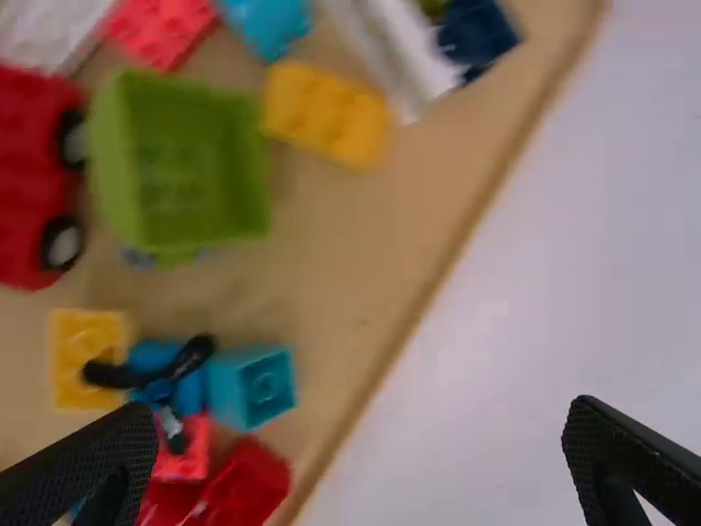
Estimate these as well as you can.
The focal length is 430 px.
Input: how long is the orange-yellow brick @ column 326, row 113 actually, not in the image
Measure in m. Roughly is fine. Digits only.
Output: 0.06
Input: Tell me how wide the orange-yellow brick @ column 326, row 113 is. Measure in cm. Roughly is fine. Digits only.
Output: 4
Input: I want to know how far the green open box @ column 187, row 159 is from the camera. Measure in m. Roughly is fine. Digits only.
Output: 0.17
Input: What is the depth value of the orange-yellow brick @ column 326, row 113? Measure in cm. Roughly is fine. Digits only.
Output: 19
